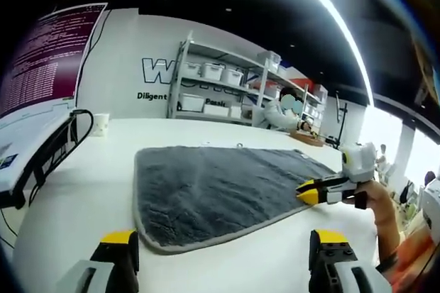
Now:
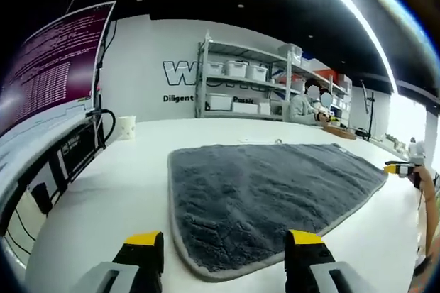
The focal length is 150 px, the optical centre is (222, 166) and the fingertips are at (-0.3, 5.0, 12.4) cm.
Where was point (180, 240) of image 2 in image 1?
[140, 222]
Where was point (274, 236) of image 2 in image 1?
[214, 223]
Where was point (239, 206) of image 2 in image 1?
[188, 198]
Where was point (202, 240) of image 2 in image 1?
[156, 222]
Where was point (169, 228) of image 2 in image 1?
[132, 213]
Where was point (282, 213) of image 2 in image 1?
[225, 206]
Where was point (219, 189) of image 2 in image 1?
[175, 184]
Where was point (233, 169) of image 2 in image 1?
[190, 168]
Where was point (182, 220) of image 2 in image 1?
[143, 207]
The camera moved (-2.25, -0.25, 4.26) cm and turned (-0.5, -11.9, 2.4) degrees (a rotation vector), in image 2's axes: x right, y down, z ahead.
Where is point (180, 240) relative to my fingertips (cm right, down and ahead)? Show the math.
Match in image 1: (140, 222)
Lens distortion: too large to triangulate
Estimated depth ≈ 13.0 cm
Right of the camera ≈ -4.1 cm
Down from the camera ≈ 7.2 cm
From the fingertips = (right, down, depth) - fingertips = (-4.1, 7.2, 13.0) - (-0.3, 5.0, 12.4) = (-3.8, 2.2, 0.6) cm
Would the fingertips close on that exact spot? no
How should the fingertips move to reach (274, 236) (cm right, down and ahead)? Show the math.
Match in image 1: (214, 223)
Lens distortion: too large to triangulate
Estimated depth ≈ 13.9 cm
Right of the camera ≈ 5.5 cm
Down from the camera ≈ 7.3 cm
From the fingertips = (right, down, depth) - fingertips = (5.5, 7.3, 13.9) - (-0.3, 5.0, 12.4) = (5.8, 2.3, 1.5) cm
Would the fingertips close on that exact spot? no
